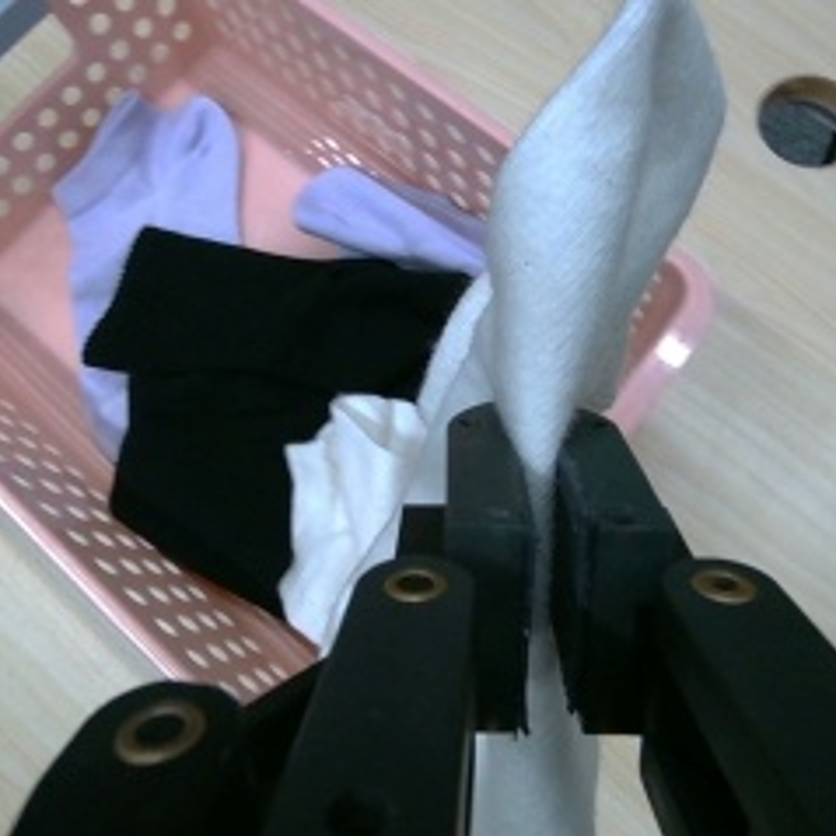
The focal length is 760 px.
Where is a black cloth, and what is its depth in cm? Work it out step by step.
Pixel: (243, 334)
Edges: (162, 546), (304, 261)
Apparent size = sqrt((304 - 162)^2 + (546 - 261)^2) = 318 px
Physical size: about 13.5 cm
Depth = focal length * physical size / apparent size = 760 * 13.5 / 318 = 32.3 cm
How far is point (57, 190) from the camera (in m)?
0.357
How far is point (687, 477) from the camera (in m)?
0.317
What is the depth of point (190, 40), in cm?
36.5
